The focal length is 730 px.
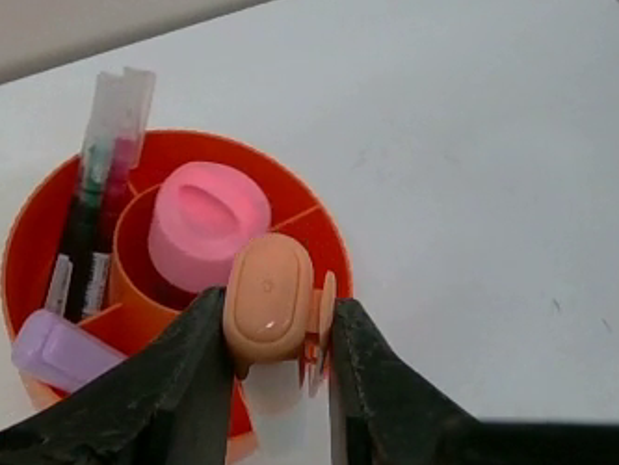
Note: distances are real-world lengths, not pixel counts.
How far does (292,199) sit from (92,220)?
0.309 feet

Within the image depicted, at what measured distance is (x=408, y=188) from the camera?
49.1cm

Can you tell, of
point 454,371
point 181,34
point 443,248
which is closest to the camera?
point 454,371

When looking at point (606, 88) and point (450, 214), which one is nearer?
point (450, 214)

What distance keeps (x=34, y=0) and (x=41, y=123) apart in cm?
7.1

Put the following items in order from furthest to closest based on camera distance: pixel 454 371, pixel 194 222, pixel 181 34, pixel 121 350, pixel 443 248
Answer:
pixel 181 34 → pixel 443 248 → pixel 454 371 → pixel 121 350 → pixel 194 222

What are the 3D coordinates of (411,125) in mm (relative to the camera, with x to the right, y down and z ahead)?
(73, -76, 520)

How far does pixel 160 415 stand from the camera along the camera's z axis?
84 mm

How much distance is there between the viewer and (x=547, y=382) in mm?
442

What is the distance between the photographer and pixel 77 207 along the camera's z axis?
31.8 centimetres

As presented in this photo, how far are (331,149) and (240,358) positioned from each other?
0.364 meters

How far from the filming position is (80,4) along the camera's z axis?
0.439 m

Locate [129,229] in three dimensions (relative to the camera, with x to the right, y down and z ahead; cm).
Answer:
(-7.2, -0.1, 29.1)

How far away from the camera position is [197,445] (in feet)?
0.347

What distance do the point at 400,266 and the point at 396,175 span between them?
0.230 feet

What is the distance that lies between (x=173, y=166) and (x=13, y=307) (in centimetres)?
10.2

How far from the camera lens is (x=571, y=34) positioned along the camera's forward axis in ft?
2.048

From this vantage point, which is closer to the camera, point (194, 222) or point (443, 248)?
point (194, 222)

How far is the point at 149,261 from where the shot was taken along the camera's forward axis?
287mm

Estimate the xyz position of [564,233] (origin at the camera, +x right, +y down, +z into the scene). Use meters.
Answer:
(0.177, 0.001, 0.507)

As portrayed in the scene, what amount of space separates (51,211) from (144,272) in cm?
6.5

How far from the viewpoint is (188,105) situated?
18.74 inches

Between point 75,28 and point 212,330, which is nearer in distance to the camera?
point 212,330
